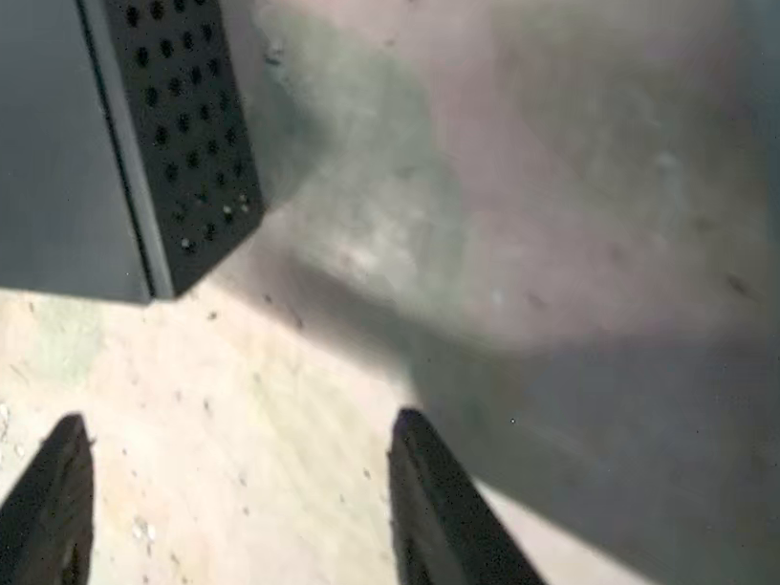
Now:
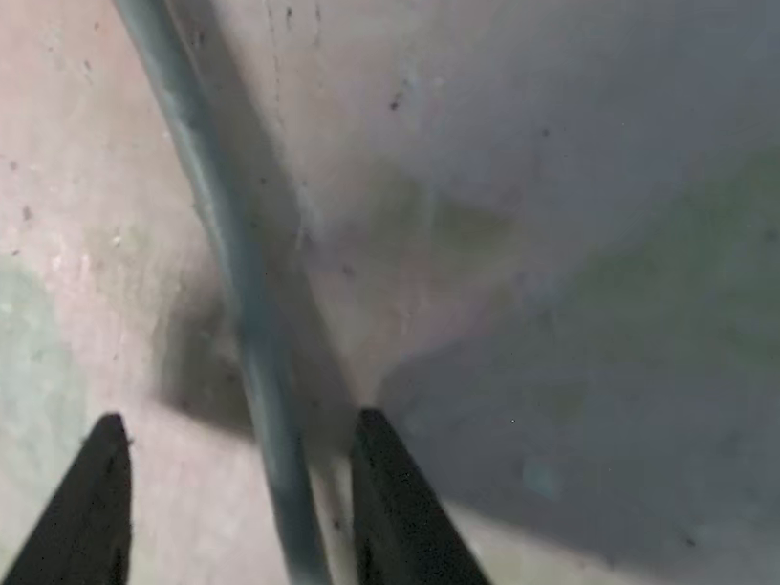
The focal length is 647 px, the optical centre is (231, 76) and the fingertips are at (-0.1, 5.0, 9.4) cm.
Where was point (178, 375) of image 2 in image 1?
[618, 207]
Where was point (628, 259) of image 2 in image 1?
out of view
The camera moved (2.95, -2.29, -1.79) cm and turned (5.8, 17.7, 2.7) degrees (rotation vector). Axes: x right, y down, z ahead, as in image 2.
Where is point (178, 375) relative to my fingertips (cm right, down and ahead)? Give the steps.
Match in image 1: (618, 207)
Lens distortion: small
Without the rotation = (618, 207) rotated by (-5.8, -17.7, -2.7) degrees = (394, 244)
Disparity in x = 394 - 178 = 216 px
Pixels from centre = 394 - 231 = 163 px
Depth = (focal length * move right - pixels from centre * move ahead) / disparity = (647 * 2.95 - 163 * (-1.79)) / 216 = (1908.65 - (-291.77)) / 216 = 2200.42 / 216 = 10.2 cm
Right of the camera ≈ -0.9 cm
Down from the camera ≈ 4.4 cm
Offset = (right, down, depth) - fingertips = (-0.9, 4.4, 10.2) - (-0.1, 5.0, 9.4) = (-0.8, -0.6, 0.8) cm
Between the fingers? maybe
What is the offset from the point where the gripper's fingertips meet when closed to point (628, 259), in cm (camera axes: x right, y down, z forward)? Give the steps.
Match in image 1: out of view, so can't triangulate
Estimated depth ≈ 8.4 cm
Right of the camera ≈ 5.1 cm
Down from the camera ≈ 2.2 cm
Offset = (right, down, depth) - fingertips = (5.1, 2.2, 8.4) - (-0.1, 5.0, 9.4) = (5.2, -2.8, -1.0) cm
Between the fingers? no
